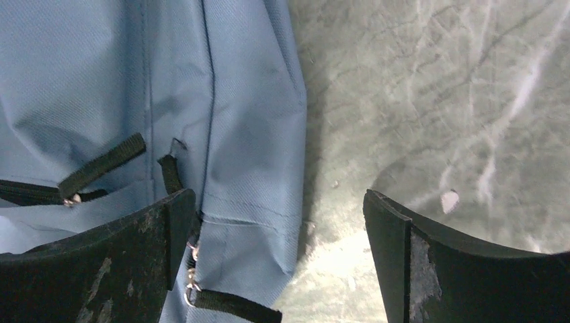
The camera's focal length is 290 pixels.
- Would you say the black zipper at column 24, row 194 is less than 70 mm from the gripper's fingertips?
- no
